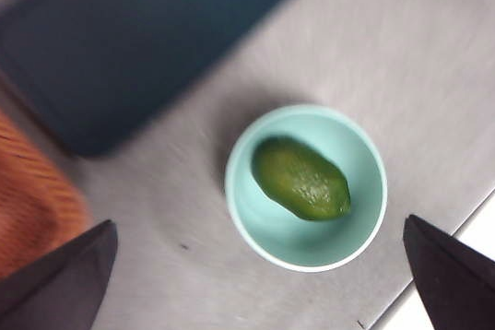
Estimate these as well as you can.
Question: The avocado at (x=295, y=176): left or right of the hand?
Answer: right

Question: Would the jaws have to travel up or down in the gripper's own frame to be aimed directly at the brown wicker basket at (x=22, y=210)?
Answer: down

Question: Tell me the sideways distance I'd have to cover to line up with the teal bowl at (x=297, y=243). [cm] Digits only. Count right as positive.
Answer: 2.7

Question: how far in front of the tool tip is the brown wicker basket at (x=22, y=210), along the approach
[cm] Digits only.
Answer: 18.9

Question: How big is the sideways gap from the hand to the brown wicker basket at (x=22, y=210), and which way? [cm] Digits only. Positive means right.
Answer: -19.4

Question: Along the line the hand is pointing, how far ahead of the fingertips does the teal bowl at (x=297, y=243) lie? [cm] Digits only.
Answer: 18.0

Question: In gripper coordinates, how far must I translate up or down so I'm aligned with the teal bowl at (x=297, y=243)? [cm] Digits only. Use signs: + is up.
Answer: -13.5

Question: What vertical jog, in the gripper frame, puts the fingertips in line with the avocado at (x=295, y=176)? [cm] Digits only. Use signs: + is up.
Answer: -7.8

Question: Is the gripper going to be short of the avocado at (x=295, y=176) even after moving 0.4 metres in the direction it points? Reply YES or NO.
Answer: NO.

